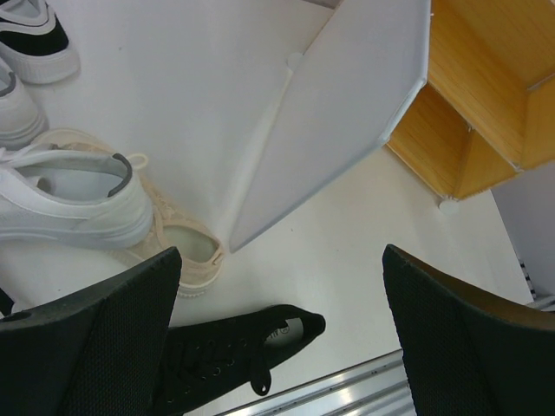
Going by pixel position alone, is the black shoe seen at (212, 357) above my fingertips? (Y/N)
N
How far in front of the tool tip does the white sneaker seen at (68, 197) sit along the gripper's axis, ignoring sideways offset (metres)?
0.112
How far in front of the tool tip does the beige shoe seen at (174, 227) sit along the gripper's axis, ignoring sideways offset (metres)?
0.140
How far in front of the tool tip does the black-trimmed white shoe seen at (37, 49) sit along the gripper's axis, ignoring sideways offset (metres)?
0.295
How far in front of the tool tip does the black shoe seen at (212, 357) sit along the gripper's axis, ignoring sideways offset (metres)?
0.024
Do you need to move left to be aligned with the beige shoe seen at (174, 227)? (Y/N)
Y
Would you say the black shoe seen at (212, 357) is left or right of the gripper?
left
